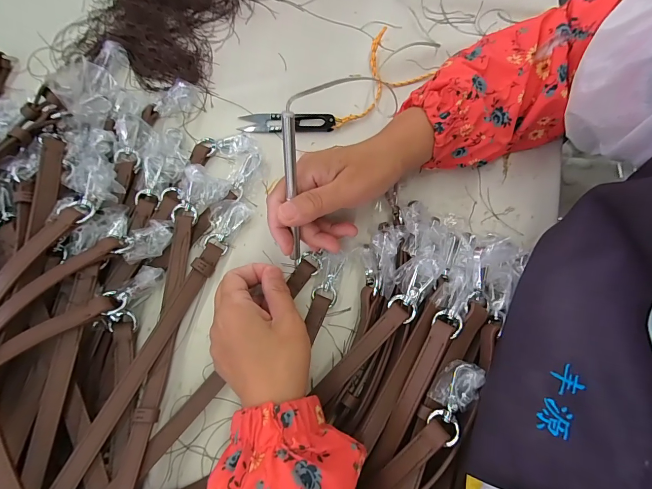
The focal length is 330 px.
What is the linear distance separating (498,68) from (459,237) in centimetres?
14.5

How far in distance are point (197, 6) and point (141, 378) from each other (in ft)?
1.31

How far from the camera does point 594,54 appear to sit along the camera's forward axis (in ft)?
0.83

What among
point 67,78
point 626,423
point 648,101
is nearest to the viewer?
point 626,423

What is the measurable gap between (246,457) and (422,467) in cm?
12.2

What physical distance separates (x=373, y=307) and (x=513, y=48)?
249 millimetres

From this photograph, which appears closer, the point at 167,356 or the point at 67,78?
the point at 167,356

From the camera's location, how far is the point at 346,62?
0.37 metres

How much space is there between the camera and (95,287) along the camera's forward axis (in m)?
0.28

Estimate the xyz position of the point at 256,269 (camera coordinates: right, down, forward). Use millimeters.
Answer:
(-60, 22, 288)

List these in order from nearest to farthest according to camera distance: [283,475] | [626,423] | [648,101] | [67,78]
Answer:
[626,423], [283,475], [648,101], [67,78]

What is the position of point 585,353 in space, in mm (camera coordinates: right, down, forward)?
(143, 60, 183)

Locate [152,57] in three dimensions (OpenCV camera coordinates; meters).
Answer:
(-0.190, -0.204, 0.363)

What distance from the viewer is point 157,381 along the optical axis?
0.28m

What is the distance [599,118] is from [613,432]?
22.5cm

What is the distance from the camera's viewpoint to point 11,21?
387 mm

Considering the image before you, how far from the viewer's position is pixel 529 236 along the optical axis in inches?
12.43

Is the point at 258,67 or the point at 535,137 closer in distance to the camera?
the point at 535,137

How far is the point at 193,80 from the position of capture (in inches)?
14.33

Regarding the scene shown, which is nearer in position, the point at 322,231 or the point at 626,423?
the point at 626,423

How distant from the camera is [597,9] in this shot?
0.874 ft

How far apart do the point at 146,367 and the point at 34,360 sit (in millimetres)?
80

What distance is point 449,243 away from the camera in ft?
0.95
